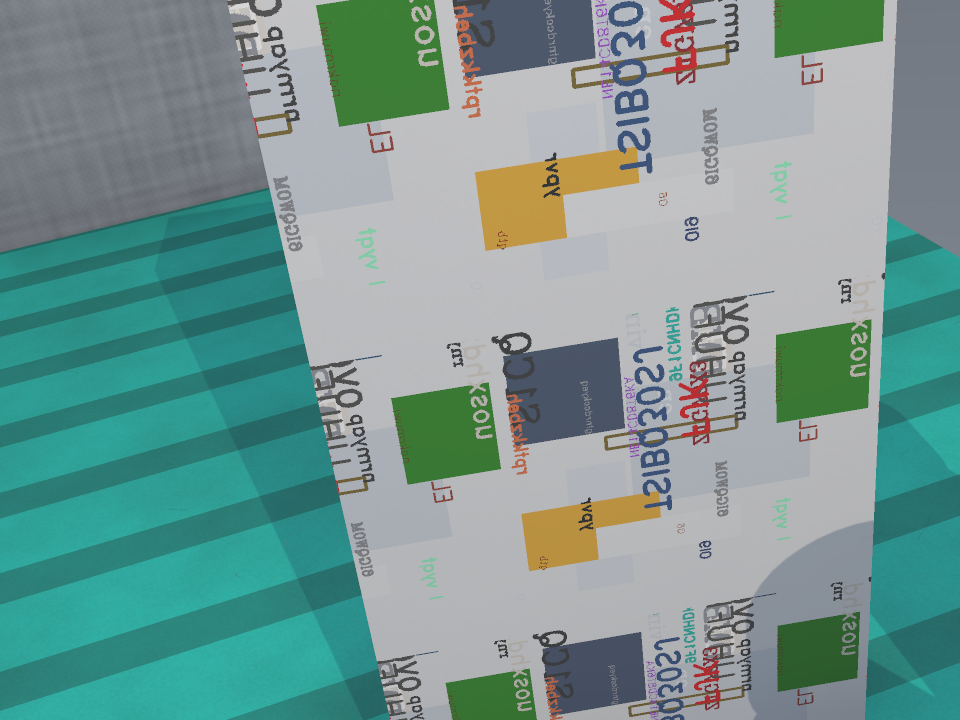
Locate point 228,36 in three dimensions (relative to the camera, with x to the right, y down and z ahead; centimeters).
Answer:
(-10.8, -13.9, 53.2)

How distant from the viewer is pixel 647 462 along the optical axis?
8.27 inches

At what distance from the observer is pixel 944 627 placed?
0.281 m

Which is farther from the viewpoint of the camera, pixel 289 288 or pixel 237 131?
pixel 237 131

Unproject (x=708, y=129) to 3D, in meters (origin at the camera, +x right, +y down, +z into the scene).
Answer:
(0.034, -0.034, 0.182)

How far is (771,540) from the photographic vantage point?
222 millimetres

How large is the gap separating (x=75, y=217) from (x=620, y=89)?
41.9 centimetres

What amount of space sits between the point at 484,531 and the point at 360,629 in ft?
0.336

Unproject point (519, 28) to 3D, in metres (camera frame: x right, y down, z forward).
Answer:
(0.005, -0.046, 0.171)

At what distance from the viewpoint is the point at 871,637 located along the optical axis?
281 mm

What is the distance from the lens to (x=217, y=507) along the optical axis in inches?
14.02

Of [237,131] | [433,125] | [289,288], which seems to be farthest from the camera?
[237,131]

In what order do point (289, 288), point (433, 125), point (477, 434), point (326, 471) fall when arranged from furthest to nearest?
point (289, 288) → point (326, 471) → point (477, 434) → point (433, 125)

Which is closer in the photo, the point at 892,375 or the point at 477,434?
the point at 477,434

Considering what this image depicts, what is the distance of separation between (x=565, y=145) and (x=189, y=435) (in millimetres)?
242

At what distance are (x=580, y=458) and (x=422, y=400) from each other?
0.097ft

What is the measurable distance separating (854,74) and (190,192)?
1.383ft

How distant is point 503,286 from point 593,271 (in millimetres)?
14

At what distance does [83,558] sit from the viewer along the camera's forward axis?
1.126 ft

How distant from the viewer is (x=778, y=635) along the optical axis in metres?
0.233

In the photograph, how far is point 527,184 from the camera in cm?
18.3

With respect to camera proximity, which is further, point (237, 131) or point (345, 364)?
point (237, 131)

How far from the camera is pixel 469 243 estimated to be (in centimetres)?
18.6
